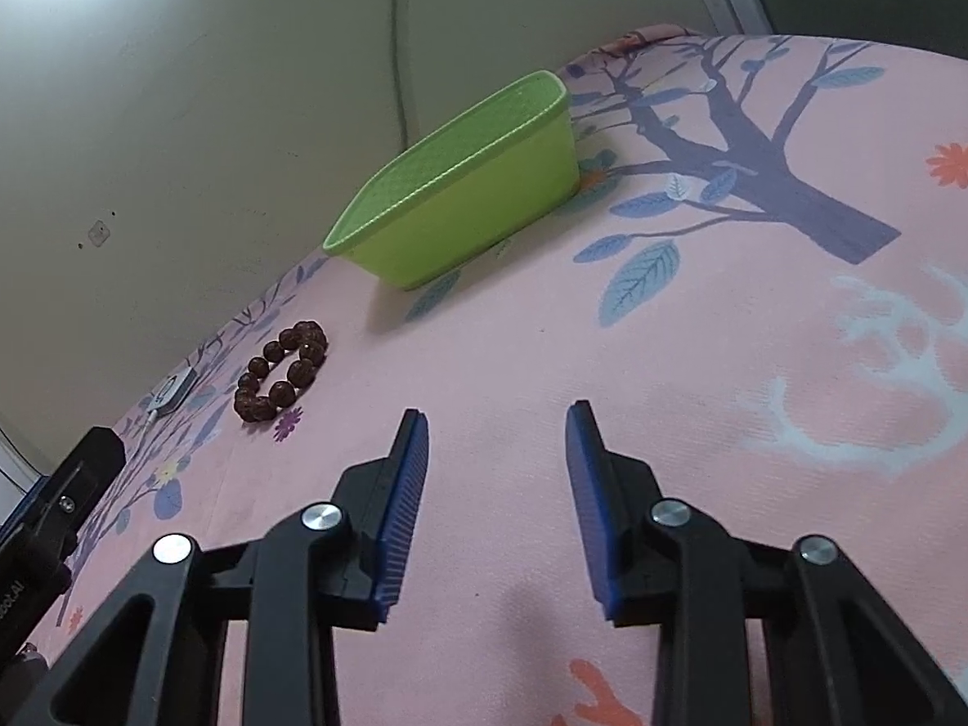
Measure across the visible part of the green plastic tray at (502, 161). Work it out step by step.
Real size ~ 14.6 cm
Edges: (350, 259), (569, 122)
Size in the image = sqrt((569 - 350)**2 + (259 - 122)**2) = 258 px
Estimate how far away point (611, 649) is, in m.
0.097
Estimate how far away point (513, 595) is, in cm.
12.2
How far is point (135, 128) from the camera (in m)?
0.438
